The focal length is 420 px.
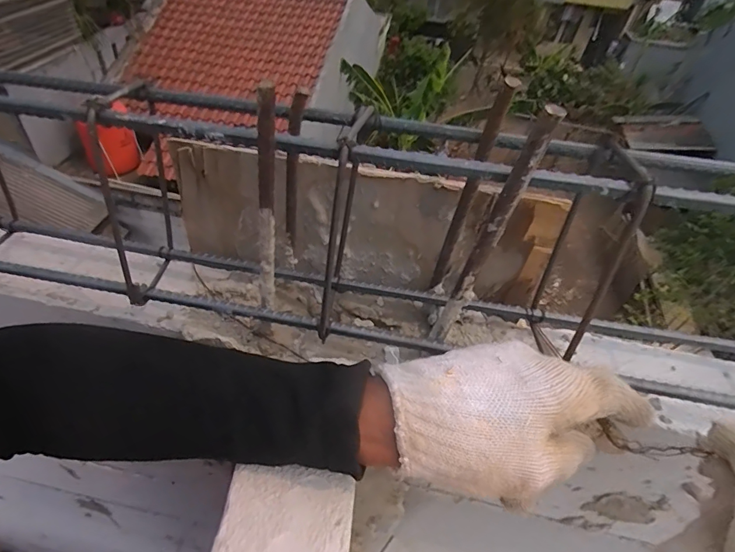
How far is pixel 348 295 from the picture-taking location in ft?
1.261

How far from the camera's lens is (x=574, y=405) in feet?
0.776

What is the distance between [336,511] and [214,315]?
6.77 inches

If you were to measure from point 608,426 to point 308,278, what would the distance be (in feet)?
0.733

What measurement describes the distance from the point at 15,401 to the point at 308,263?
0.234 m

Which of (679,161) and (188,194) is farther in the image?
(188,194)

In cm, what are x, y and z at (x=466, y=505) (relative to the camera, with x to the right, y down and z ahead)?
(10.0, 23.8, 45.9)

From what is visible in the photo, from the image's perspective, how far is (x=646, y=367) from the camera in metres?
0.348

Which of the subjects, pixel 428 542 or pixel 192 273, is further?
pixel 428 542

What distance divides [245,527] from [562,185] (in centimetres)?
24.8

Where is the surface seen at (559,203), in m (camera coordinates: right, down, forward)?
(0.131, -0.051, 0.313)

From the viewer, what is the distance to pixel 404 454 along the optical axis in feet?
0.701

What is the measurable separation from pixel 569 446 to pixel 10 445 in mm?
338

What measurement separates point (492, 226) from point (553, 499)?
0.318 meters

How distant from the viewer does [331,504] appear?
0.814 ft

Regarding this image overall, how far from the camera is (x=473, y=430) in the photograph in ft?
0.714

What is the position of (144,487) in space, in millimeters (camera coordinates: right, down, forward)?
(-343, 323, 617)

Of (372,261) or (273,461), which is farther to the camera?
(372,261)

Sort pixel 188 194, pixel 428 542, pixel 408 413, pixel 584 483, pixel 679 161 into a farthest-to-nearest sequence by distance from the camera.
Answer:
pixel 428 542 → pixel 584 483 → pixel 188 194 → pixel 679 161 → pixel 408 413

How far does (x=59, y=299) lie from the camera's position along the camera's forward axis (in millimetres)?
321

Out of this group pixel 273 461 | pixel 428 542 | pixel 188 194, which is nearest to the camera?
pixel 273 461

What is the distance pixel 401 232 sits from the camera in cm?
34.9
